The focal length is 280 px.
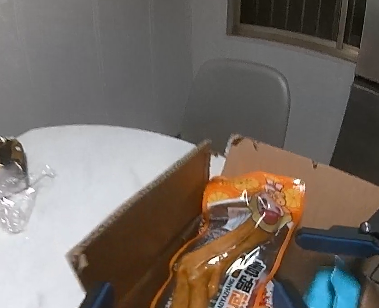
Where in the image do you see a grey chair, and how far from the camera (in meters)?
[234, 104], 1.043 meters

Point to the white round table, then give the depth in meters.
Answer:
(51,267), 0.311 meters

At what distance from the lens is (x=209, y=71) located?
41.95 inches

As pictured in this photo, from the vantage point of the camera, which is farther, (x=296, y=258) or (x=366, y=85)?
(x=366, y=85)

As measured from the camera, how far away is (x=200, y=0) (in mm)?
1700

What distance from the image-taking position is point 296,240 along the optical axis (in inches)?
6.50

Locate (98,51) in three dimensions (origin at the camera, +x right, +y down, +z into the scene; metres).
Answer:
(-0.452, -0.535, 1.280)

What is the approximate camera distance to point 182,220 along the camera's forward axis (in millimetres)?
201

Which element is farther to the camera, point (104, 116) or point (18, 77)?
point (104, 116)

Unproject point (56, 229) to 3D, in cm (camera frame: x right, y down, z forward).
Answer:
(-20.3, 10.7, 37.0)

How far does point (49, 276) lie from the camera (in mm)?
299

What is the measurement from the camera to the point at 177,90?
1.945 m

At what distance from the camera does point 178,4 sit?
162.3 centimetres

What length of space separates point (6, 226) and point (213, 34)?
5.818 ft

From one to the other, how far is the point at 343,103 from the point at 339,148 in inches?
31.29

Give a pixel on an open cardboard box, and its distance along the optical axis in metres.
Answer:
(146, 231), 0.165 metres

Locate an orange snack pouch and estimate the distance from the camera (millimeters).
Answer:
(221, 267), 177 millimeters

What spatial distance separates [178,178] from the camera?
181 mm

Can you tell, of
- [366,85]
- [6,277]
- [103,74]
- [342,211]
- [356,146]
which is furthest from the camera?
[103,74]

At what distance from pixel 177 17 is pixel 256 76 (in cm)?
98.1

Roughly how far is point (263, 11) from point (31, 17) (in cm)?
138.2
